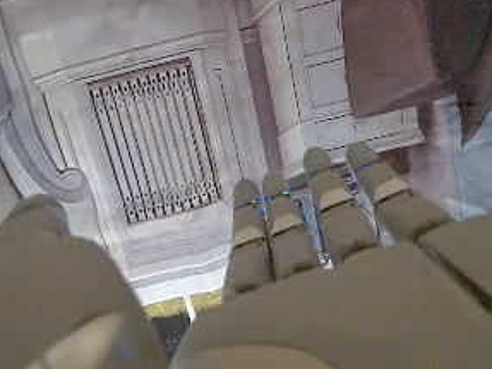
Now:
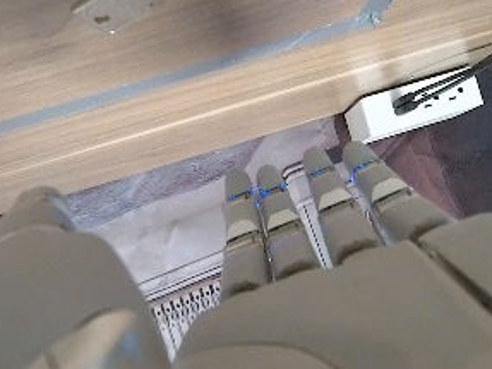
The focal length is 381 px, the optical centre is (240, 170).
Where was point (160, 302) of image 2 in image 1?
[127, 78]
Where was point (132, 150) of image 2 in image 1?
out of view
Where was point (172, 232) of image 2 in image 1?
[140, 8]
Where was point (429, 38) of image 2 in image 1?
out of view
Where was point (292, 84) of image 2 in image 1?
out of view
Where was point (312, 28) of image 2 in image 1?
out of view
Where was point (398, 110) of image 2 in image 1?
out of view
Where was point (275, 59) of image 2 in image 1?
out of view
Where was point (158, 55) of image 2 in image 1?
out of view
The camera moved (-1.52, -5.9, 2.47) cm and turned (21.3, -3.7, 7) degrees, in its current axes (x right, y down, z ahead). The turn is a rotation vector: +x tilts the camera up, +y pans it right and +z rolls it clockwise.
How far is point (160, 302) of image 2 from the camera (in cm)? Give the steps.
In image 1: (127, 78)
Lens distortion: small, but non-square pixels can throw off triangulation
Depth by eye ≈ 48.4 cm
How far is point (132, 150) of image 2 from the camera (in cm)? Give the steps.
In image 1: out of view, so can't triangulate
Depth by eye ≈ 36.8 cm
